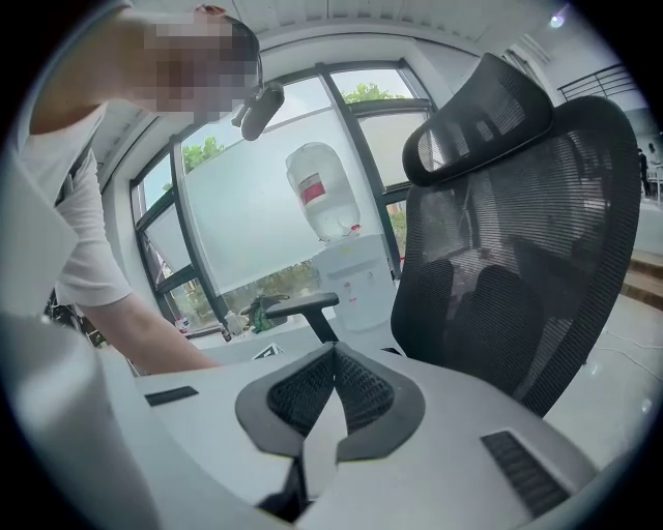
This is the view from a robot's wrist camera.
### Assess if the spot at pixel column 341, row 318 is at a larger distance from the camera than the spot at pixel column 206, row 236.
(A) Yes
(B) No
B

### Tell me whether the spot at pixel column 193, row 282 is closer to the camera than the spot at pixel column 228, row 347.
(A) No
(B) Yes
A

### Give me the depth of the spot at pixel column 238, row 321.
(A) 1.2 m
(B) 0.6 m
A

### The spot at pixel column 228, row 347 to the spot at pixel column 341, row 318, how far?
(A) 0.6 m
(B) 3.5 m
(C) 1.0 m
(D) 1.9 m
C

